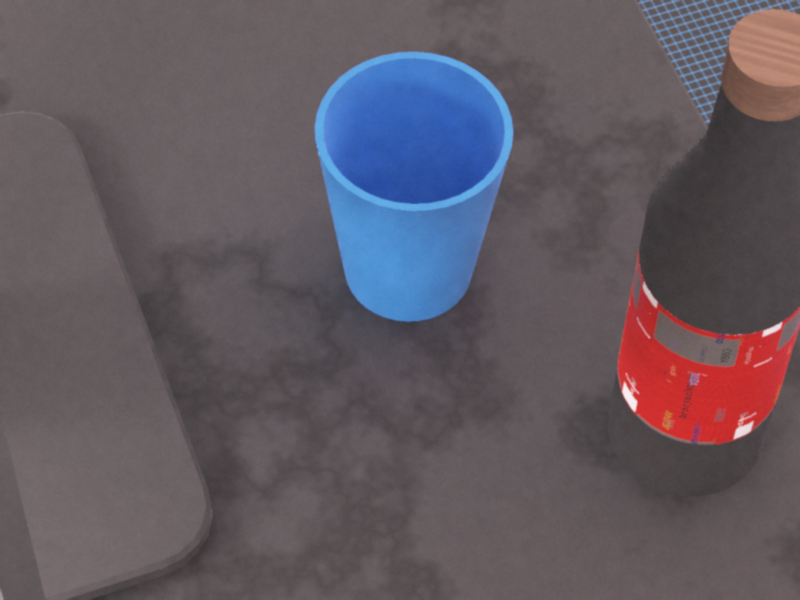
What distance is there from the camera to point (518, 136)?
98.7cm

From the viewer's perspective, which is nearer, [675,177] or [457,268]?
[675,177]

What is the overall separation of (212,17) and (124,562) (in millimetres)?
265

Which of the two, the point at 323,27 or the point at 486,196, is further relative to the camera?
the point at 323,27

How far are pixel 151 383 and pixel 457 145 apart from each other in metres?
0.149

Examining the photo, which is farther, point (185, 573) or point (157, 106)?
point (157, 106)

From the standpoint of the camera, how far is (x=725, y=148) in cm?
74.6

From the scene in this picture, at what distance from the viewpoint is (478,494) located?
89.6 centimetres

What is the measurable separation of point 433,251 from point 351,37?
16.3 cm

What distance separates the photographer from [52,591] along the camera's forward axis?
2.821 ft

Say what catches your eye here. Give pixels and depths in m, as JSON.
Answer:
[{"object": "bottle", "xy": [717, 279], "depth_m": 0.778}]

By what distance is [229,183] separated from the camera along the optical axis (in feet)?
3.187

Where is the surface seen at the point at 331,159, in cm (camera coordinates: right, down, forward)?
(-2.6, -5.3, 89.3)

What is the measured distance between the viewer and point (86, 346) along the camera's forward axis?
0.916m

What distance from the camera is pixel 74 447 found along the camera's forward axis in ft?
2.927

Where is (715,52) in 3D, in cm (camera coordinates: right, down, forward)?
(25.6, -20.1, 193.4)

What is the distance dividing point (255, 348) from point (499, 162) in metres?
0.131

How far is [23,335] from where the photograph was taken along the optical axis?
3.013 feet
